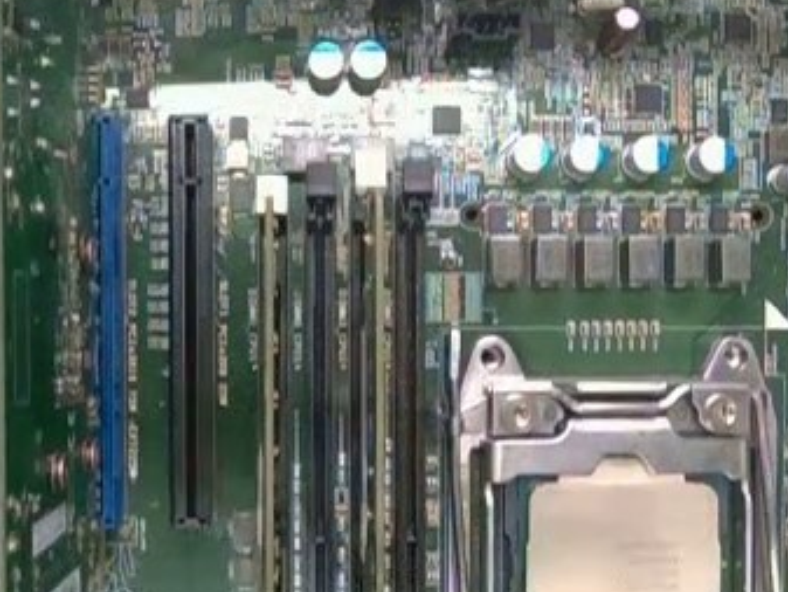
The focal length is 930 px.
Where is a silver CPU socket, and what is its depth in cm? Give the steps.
Position in the image: (623, 567)
Endpoints: (469, 560), (782, 555)
Size in pixels = √((782 − 469)² + (560 − 555)²) = 313 px
True size ≈ 7.1 cm
Distance from the camera = focal length × true size ÷ size in pixels = 930 × 7.1 ÷ 313 = 21.1 cm
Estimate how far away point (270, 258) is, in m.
0.184
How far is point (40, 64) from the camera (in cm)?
15.5
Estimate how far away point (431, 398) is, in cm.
21.1
